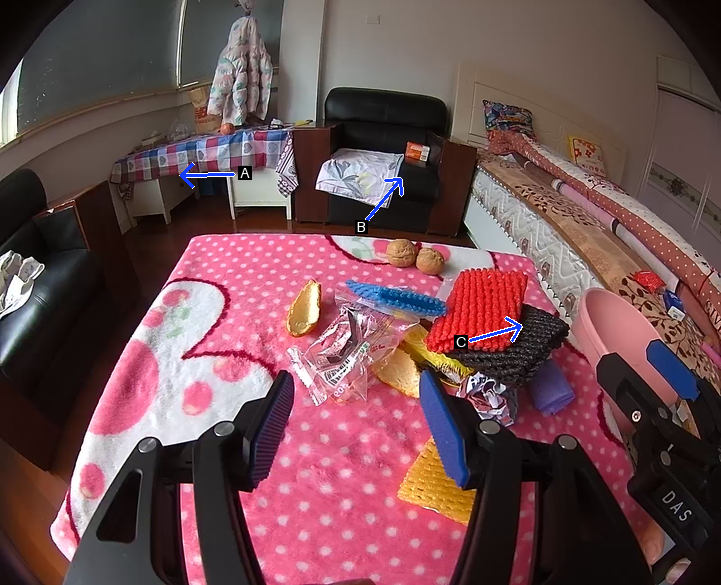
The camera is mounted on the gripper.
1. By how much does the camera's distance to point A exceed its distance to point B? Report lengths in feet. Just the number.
0.8
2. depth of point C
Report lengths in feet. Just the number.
0.6
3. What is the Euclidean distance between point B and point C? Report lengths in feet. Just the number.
4.1
